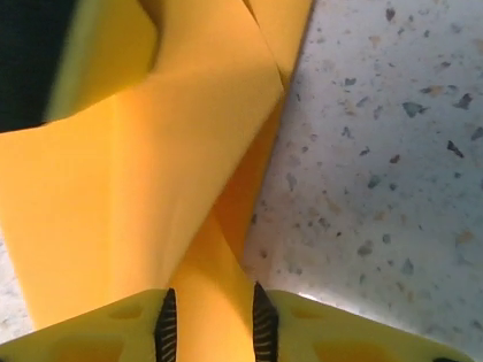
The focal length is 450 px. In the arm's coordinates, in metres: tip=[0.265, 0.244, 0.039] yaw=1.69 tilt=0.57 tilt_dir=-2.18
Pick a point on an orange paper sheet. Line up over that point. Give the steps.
Orange paper sheet: at (123, 198)
Spot straight below the gripper: (262, 267)
Gap right in the picture ~ -0.042 m
Gap up in the picture ~ 0.015 m
Picture right, in the arm's axes = (cos(yaw), sin(yaw)) = (cos(1.69), sin(1.69)) = (-0.119, 0.993)
Picture up, in the arm's axes = (-sin(yaw), cos(yaw)) = (-0.993, -0.119)
Move = gap right * picture right + gap up * picture up = -0.042 * (-0.119, 0.993) + 0.015 * (-0.993, -0.119) = (-0.010, -0.043) m
Target = tip + move = (0.265, 0.244) + (-0.010, -0.043) = (0.255, 0.201) m
Length of the move = sqrt((-0.010)**2 + (-0.043)**2) = 0.044 m
Lined up before moving (within 0.02 m)? 0.044 >= 0.02, so no
